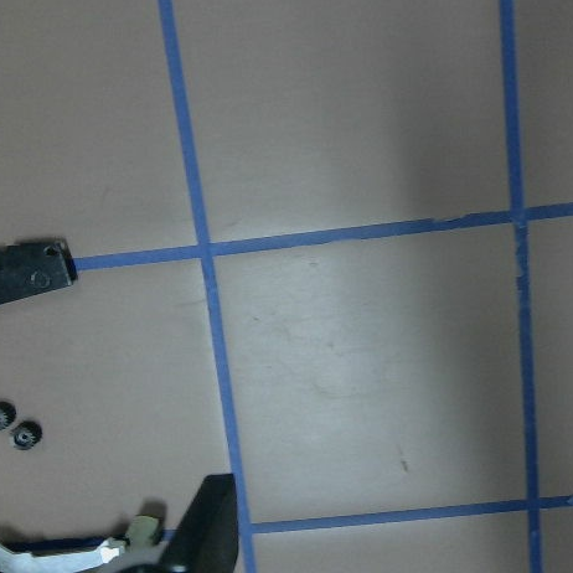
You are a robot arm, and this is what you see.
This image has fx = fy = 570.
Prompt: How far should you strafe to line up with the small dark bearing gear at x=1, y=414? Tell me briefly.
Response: Around 31.4 centimetres left.

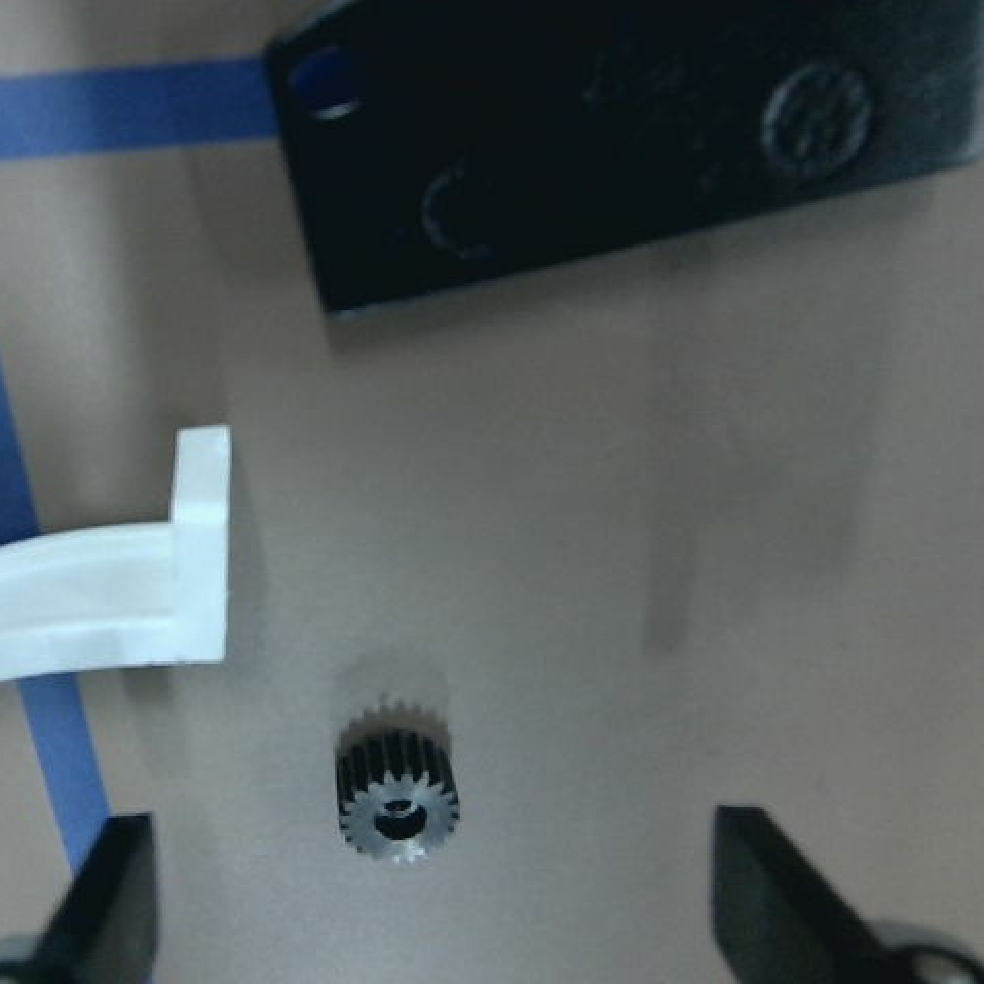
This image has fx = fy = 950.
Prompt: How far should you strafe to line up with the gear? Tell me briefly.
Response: Around 0.6 centimetres left.

